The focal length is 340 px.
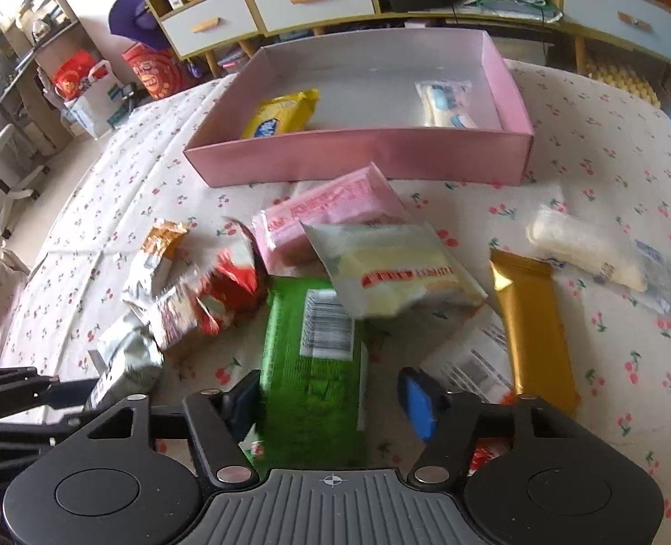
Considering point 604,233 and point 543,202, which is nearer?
point 604,233

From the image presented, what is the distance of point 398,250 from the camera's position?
0.17m

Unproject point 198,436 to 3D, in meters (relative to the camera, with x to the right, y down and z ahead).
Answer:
(-0.032, 0.037, 0.066)

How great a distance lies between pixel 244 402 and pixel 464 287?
0.12 metres

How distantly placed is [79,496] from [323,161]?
227 mm

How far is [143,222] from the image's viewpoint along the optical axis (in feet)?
0.92

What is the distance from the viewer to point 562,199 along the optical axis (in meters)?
0.19

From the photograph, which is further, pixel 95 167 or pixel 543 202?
pixel 95 167

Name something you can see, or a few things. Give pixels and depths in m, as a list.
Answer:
- cream packet [392, 268]: 0.161 m
- white-blue packet [446, 105]: 0.224 m
- pink packet [329, 209]: 0.192 m
- green snack packet [313, 367]: 0.118 m
- yellow packet [284, 114]: 0.258 m
- pink box [365, 157]: 0.218 m

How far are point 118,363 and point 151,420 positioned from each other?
12.4cm

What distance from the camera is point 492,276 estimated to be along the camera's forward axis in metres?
0.18

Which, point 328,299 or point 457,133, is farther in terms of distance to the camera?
point 457,133

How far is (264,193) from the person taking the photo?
0.25 m

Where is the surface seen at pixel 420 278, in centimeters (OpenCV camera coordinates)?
(4.1, 0.3, 16.1)

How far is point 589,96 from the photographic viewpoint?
0.24 metres

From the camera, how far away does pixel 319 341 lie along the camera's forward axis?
0.403 ft

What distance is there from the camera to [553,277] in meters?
0.17

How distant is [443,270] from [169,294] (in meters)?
0.16
